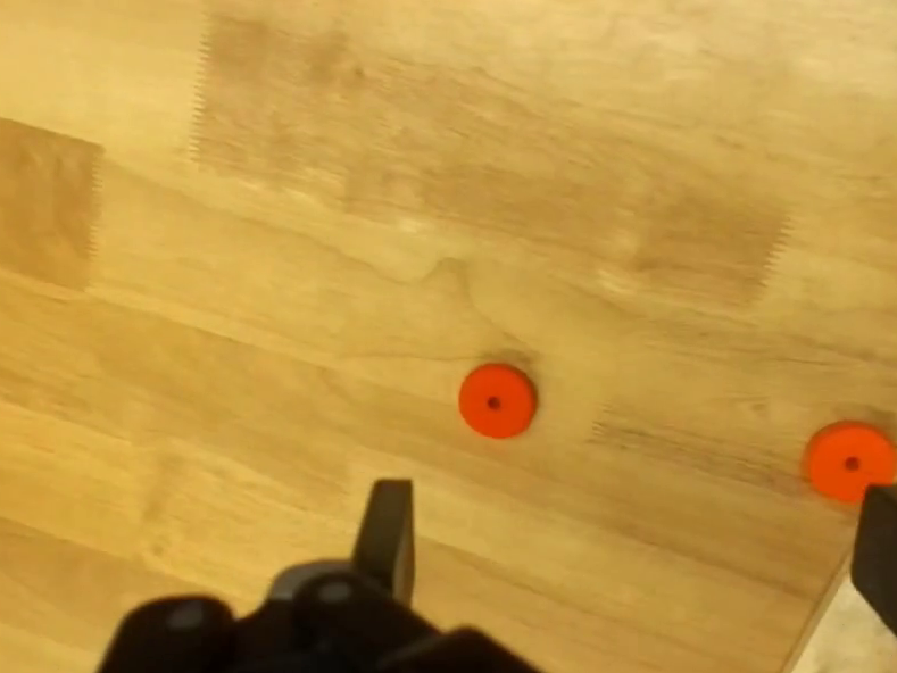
* **true width of the orange disk located at (497,393):** 3.7 centimeters
* **the orange disk located at (497,393) camera range:** 39.3 centimeters
